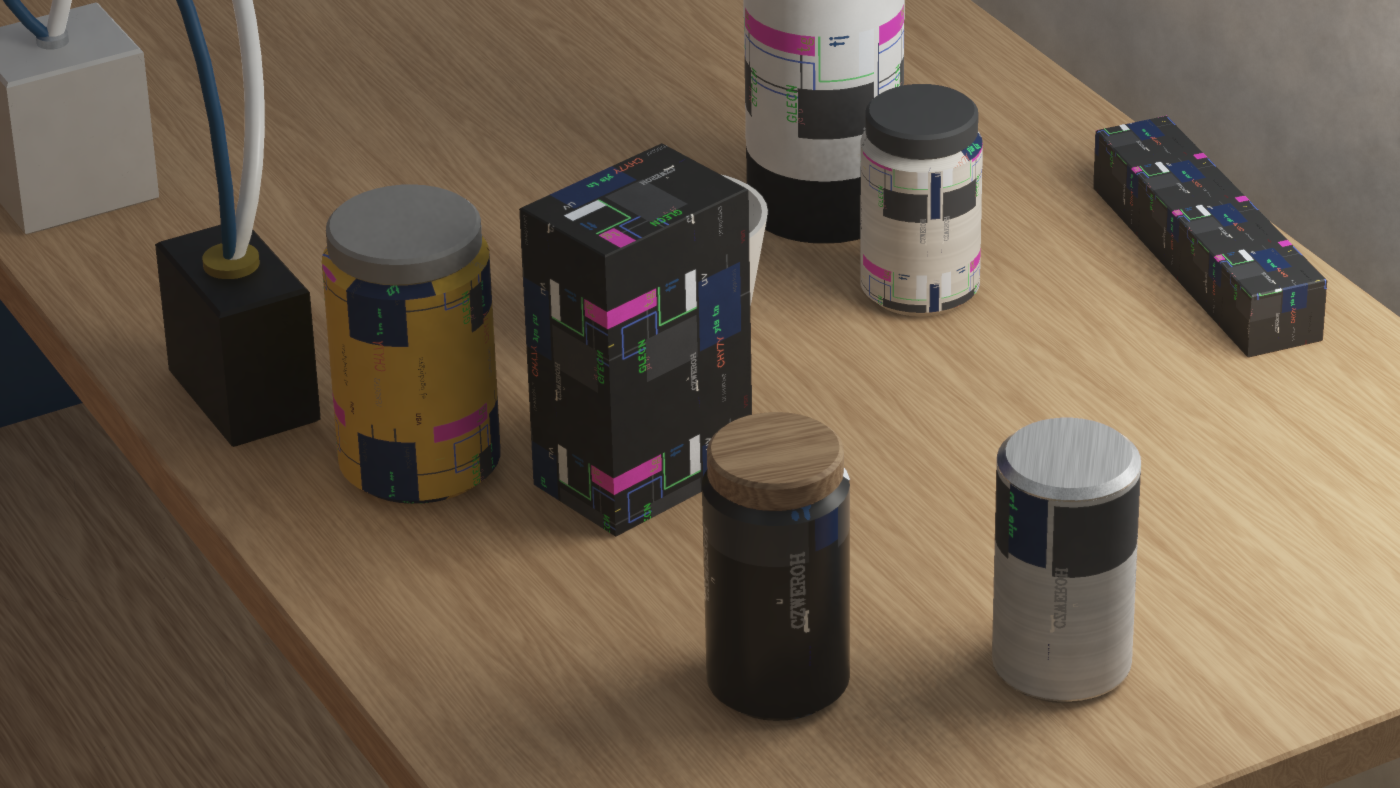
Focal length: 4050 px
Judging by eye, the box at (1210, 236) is 217 centimeters from the camera.
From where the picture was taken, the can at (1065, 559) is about 185 centimeters away.
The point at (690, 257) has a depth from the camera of 197 centimeters.
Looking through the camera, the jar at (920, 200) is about 214 centimeters away.
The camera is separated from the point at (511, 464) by 207 centimeters.
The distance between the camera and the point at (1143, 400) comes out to 211 centimeters.
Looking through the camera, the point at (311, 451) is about 209 centimeters away.
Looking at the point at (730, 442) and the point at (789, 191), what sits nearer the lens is the point at (730, 442).
